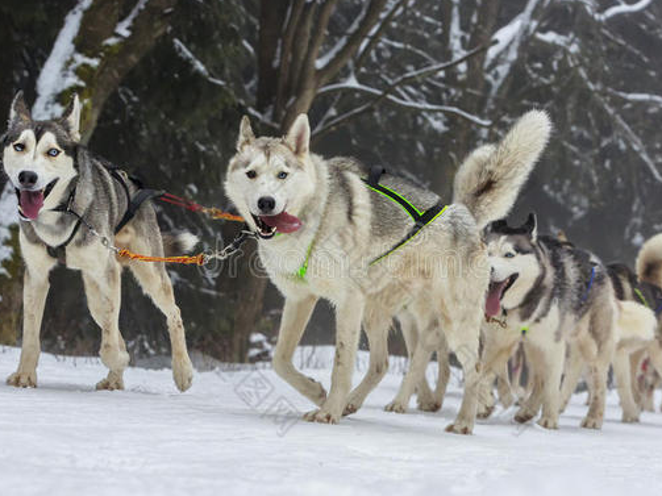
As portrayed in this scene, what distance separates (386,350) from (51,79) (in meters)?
4.80

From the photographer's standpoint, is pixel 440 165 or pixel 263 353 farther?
pixel 440 165

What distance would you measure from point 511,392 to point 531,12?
412 inches

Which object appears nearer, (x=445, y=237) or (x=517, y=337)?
(x=445, y=237)

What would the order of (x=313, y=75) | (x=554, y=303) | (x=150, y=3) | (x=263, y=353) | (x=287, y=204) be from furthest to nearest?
(x=263, y=353) > (x=313, y=75) > (x=150, y=3) > (x=554, y=303) > (x=287, y=204)

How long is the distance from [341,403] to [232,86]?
8856mm

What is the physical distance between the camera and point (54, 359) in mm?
7171

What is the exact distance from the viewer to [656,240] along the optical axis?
31.2 ft

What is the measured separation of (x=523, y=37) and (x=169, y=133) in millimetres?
8263

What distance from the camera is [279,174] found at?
4011 mm

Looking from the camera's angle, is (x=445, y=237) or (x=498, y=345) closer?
(x=445, y=237)

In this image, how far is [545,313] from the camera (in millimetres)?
6137

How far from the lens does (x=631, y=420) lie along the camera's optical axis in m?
7.74

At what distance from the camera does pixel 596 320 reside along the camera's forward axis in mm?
7261

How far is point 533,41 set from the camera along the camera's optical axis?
17151 millimetres

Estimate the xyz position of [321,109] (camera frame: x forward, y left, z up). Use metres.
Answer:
(17.01, 0.18, 2.70)

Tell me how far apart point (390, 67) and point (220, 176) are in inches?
216

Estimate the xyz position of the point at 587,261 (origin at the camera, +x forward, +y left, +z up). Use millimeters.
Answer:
(7089, -2106, -108)

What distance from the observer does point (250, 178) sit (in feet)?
13.3

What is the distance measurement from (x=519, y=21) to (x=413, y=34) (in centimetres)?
229

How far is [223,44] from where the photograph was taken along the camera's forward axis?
10820 mm

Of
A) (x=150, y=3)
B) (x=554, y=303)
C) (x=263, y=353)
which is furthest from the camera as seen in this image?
(x=263, y=353)

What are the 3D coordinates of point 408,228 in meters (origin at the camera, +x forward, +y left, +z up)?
(4.62, -0.41, 0.11)
